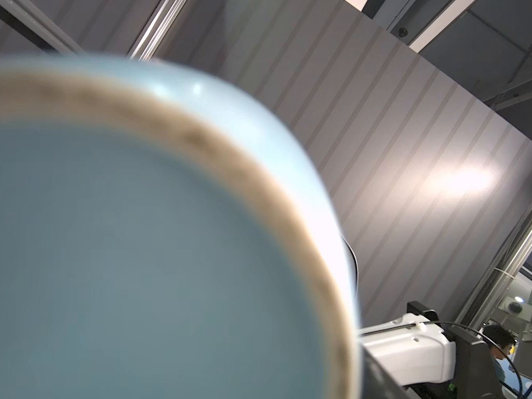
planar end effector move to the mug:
Left: 30 mm, then up: 38 mm
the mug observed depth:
56 mm
